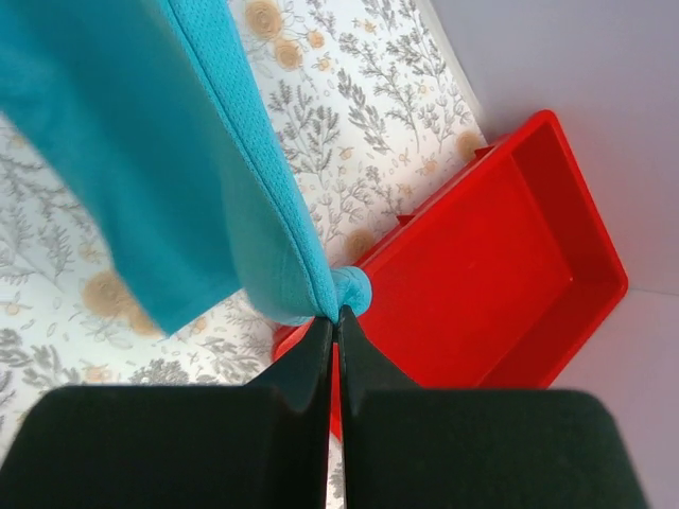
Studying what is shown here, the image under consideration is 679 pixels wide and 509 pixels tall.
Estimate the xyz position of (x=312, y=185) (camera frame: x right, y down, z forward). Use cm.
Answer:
(-3.0, -8.2, 46.3)

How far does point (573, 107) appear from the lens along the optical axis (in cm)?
47.6

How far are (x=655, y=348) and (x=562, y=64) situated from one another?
1.168 feet

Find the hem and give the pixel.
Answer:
(265,202)

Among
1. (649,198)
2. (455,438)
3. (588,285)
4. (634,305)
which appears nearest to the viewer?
(455,438)

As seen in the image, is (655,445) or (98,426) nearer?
(98,426)

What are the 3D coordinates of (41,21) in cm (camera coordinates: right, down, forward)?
(-23.8, -19.0, 33.0)

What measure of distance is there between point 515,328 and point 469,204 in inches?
7.83

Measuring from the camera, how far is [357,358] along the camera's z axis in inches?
3.67

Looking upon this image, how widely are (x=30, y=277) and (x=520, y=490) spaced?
1.449 ft

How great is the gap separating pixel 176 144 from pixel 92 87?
0.083m

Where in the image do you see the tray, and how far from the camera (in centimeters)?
(499,276), 58.0 centimeters

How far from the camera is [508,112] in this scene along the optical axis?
1.774 ft

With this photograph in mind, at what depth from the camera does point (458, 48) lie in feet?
1.727

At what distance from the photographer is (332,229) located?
1.567 ft

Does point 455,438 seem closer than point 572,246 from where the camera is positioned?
Yes

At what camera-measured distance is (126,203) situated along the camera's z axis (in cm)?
38.3

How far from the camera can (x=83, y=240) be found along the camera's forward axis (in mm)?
379

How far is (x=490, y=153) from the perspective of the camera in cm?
46.5
